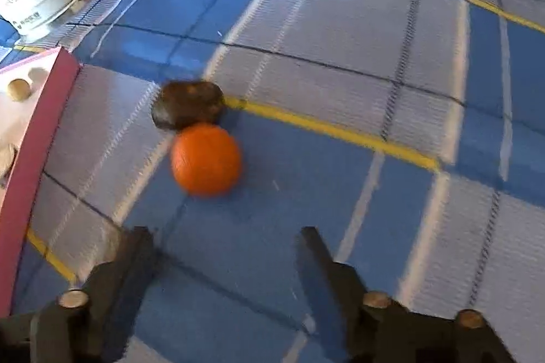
Operator: Ignore everything else; how wide is the orange @ (204, 157)?
A. 5.9 centimeters
B. 3.9 centimeters
Robot: B.
